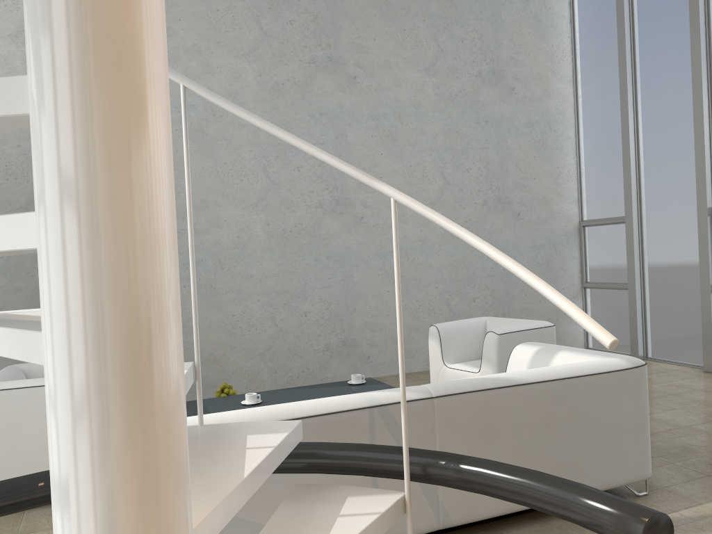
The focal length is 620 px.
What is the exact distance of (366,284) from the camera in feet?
21.8

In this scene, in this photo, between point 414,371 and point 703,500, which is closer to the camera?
point 703,500

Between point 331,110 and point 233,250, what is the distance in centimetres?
180

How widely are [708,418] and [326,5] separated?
5198mm

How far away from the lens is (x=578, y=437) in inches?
118

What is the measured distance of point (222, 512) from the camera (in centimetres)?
131

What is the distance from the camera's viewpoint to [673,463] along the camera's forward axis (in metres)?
3.63

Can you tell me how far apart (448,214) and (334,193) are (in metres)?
1.39

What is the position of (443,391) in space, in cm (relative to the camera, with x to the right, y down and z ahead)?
(39, 55, 273)

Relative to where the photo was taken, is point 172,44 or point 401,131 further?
point 401,131

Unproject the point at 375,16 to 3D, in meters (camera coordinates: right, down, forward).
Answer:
(0.21, -2.72, 6.68)

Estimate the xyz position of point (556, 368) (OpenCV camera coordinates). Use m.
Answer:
(0.98, 0.50, 3.02)

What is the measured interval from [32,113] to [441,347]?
4513 mm

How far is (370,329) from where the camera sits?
6644mm

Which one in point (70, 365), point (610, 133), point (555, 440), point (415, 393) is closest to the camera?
point (70, 365)

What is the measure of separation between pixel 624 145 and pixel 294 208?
3773mm

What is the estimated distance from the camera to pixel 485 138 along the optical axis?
7216mm

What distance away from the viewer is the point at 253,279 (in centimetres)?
616

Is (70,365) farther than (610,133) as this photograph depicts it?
No

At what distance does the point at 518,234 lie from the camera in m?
7.39

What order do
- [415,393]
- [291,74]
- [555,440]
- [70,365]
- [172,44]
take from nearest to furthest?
[70,365] → [415,393] → [555,440] → [172,44] → [291,74]

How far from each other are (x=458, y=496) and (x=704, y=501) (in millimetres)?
1340

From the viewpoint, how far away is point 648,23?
263 inches
